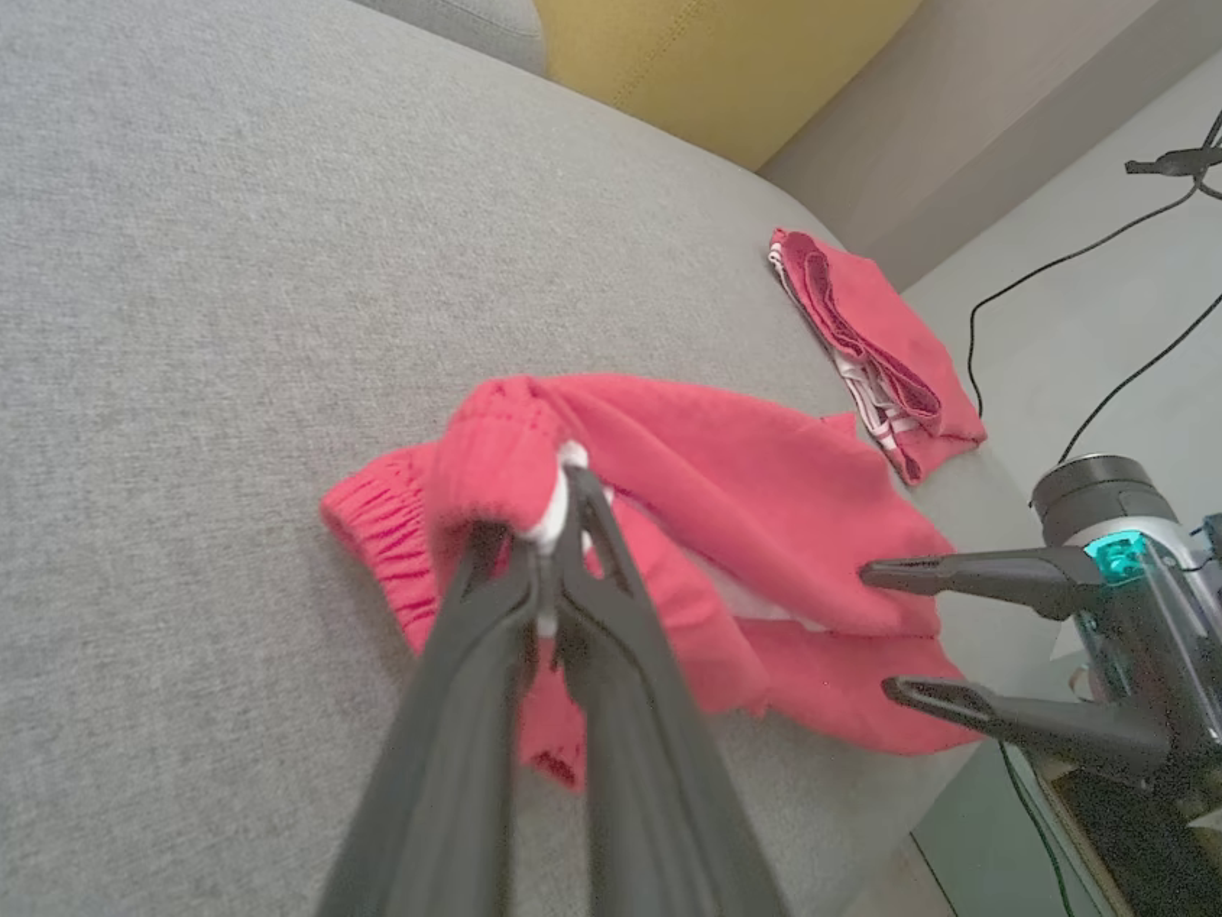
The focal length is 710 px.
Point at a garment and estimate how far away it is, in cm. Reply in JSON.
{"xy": [897, 372], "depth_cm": 43.9}
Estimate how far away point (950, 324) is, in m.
1.016
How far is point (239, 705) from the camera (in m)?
0.153
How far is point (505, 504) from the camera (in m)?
0.084
